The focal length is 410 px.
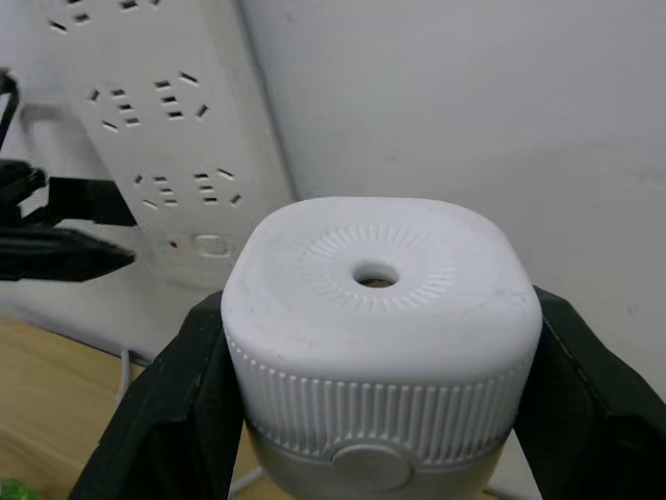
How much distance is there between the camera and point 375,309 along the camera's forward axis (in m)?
0.066

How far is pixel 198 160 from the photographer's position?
6.94 inches

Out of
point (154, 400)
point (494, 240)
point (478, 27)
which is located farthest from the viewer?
point (478, 27)

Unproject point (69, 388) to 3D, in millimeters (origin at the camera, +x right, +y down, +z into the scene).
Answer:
(-271, 139, 411)

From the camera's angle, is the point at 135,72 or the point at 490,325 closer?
the point at 490,325

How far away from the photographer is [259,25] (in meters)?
0.160

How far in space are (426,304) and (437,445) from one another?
0.072 ft

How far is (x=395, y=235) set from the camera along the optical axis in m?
0.085

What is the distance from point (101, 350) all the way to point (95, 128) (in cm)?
35.5

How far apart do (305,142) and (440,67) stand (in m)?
0.068

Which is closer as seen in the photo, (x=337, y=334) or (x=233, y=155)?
(x=337, y=334)

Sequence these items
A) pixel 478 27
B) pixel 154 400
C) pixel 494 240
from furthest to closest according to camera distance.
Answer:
pixel 478 27
pixel 494 240
pixel 154 400

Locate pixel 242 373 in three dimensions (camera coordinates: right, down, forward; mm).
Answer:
(-15, 20, 67)

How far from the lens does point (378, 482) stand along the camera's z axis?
0.227ft

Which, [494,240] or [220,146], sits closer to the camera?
[494,240]

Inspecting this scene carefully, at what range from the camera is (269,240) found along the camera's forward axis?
8.3 cm

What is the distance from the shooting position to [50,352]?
1.467ft

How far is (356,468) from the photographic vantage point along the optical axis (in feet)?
0.221

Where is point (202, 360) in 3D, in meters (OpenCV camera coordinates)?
(-0.021, 0.018, 0.065)

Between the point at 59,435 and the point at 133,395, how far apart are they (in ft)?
1.349

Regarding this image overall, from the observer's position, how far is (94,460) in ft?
0.180

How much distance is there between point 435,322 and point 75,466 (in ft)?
1.351

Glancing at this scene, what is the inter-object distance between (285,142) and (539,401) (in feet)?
0.505
